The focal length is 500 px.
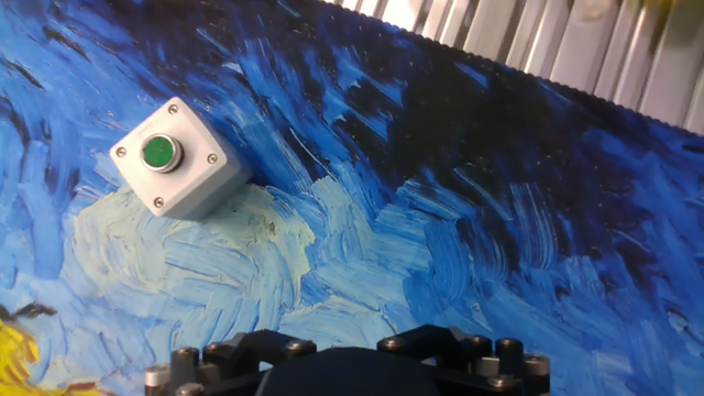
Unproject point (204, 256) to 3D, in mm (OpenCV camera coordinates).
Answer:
(-136, 57, 447)

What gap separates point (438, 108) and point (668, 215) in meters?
0.21

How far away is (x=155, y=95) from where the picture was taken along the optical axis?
1.549 ft

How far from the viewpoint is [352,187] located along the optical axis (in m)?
0.44

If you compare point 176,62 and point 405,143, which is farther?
point 176,62

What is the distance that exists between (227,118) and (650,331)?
0.40 m

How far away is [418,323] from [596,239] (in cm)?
16.3

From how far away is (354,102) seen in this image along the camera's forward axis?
45.1cm

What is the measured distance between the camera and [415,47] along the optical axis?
453 millimetres

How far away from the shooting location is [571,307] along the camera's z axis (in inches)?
16.07

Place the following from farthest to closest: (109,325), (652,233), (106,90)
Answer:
1. (106,90)
2. (109,325)
3. (652,233)

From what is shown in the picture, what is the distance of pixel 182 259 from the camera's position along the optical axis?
0.45 metres

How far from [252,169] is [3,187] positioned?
0.799 feet

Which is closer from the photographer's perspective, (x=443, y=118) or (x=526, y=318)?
(x=526, y=318)

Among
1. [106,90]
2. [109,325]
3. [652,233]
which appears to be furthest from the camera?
[106,90]

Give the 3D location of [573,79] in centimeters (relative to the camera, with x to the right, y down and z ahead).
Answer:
(19.0, -9.9, 43.5)

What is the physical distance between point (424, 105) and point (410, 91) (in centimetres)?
1.7

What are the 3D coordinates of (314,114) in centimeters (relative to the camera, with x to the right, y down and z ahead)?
(-3.8, -7.2, 45.4)

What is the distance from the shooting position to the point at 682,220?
0.41m

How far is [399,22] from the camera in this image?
45.9 cm

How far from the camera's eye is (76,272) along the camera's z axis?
45.7cm

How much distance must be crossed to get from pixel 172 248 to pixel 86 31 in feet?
0.76

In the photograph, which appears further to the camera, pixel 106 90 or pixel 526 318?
pixel 106 90
